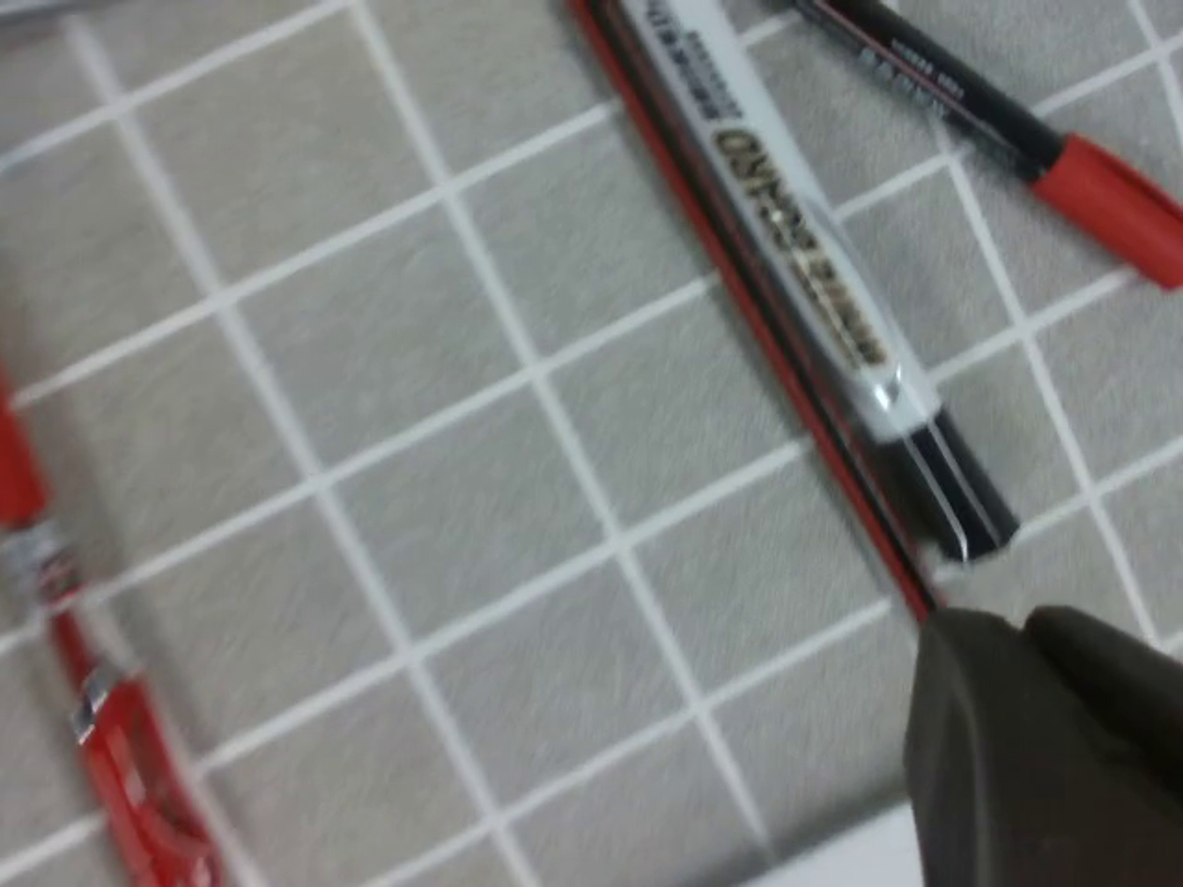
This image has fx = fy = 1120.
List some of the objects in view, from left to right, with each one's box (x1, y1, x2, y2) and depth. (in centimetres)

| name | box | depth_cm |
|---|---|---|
| red pen | [0, 379, 222, 887] | 21.4 |
| black marker with red cap | [793, 0, 1183, 290] | 22.8 |

